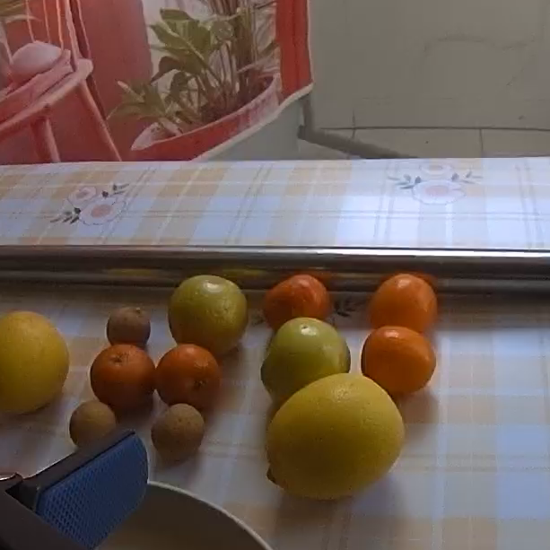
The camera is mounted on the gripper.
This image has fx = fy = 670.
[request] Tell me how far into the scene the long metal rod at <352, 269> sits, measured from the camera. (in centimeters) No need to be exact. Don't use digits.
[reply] Forty centimetres.
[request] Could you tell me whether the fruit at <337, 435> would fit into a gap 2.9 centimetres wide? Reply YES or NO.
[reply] NO.
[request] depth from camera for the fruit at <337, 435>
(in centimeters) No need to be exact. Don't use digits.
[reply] Twenty-eight centimetres.
